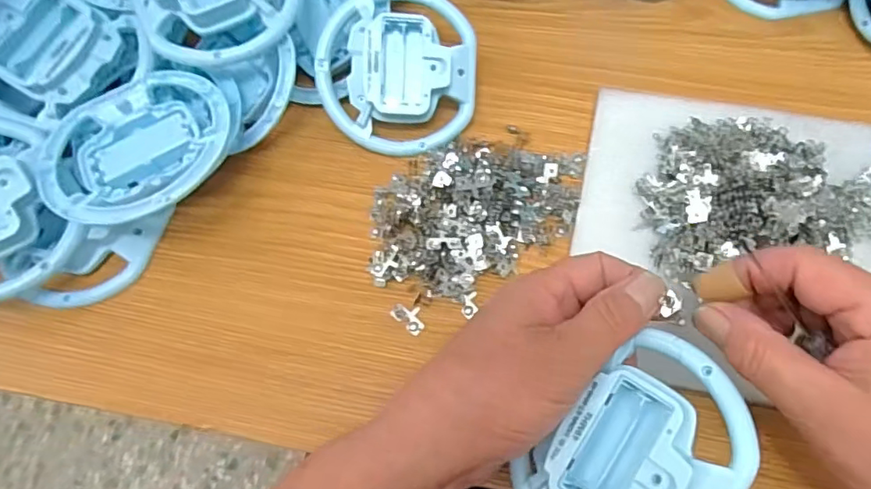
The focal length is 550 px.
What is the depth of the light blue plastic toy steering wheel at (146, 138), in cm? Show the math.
Endpoints: (38, 192), (231, 107)
Actual span: about 12.1 cm
Span in pixels = sqrt((231 - 38)^2 + (192 - 107)^2) = 211 px
Distance from the camera = focal length * actual span / span in pixels = 550 * 12.1 / 211 = 31.5 cm
